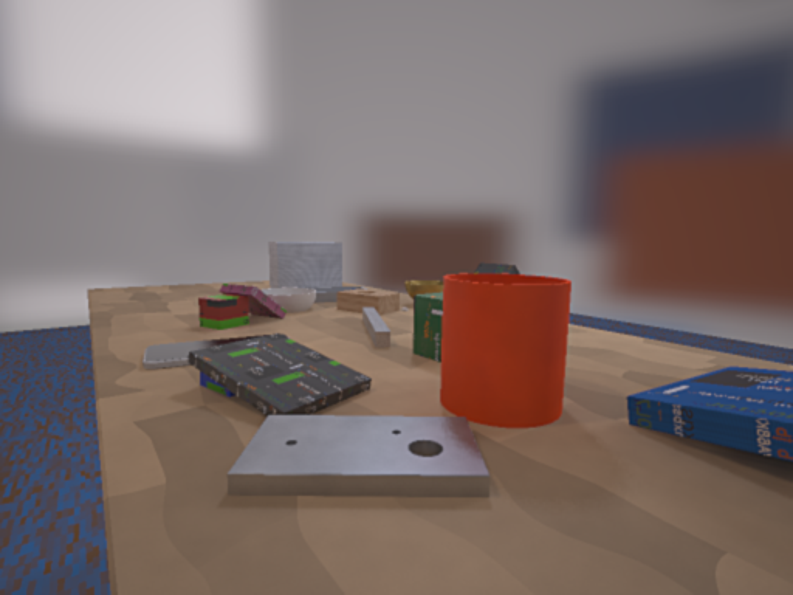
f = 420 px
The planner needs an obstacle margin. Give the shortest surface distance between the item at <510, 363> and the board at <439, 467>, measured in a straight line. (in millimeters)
~19 millimetres
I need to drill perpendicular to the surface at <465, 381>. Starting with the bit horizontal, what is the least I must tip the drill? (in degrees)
~0°
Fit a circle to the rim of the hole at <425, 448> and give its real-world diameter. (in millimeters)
~19 millimetres
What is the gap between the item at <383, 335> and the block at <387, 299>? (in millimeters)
~37 millimetres
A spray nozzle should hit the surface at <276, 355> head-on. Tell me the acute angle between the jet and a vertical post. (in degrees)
~10°
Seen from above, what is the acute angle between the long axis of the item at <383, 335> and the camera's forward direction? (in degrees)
~10°
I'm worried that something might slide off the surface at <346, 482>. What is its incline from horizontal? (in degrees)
~88°
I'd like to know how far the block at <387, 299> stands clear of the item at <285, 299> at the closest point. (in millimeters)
~36 millimetres
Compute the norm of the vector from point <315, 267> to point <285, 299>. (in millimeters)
~236 millimetres
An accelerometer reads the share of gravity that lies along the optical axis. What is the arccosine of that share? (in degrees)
~82°
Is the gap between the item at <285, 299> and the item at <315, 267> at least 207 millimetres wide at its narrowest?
Nope
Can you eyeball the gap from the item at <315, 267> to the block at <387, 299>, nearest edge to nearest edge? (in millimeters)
~165 millimetres
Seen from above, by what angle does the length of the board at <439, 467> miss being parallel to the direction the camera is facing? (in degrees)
~89°
